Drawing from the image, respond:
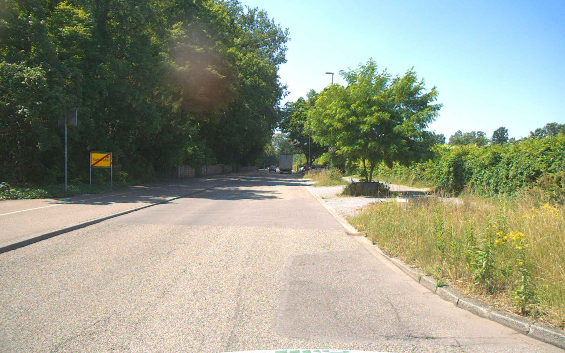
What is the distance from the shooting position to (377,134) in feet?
75.5

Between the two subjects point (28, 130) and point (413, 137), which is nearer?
point (28, 130)

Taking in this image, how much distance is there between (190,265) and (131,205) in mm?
10051

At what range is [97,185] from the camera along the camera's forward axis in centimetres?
2276

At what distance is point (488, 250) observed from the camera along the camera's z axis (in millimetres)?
5744

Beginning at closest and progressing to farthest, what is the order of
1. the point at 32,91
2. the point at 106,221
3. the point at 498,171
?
1. the point at 106,221
2. the point at 32,91
3. the point at 498,171

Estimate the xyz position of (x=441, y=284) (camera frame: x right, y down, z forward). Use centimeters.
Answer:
(193, 133, 595)

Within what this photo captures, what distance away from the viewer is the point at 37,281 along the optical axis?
584 cm

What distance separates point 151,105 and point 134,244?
1853cm

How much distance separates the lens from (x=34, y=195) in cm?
1671

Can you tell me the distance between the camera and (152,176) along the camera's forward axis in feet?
112

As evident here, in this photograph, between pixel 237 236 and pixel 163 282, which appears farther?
pixel 237 236

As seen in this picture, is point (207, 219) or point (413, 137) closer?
point (207, 219)

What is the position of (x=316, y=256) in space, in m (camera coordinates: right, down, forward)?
(0.49, 1.33, 8.00)

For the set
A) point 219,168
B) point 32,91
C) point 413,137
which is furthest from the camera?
point 219,168

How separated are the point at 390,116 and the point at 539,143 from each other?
25.3ft

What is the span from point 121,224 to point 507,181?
14.1m

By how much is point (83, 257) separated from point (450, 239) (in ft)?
18.2

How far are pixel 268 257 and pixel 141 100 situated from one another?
17749 mm

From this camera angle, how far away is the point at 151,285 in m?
5.82

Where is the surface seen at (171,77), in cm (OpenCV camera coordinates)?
(-673, -537, 2773)

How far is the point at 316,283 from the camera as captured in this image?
6.07 meters

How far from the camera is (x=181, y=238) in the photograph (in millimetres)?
9631
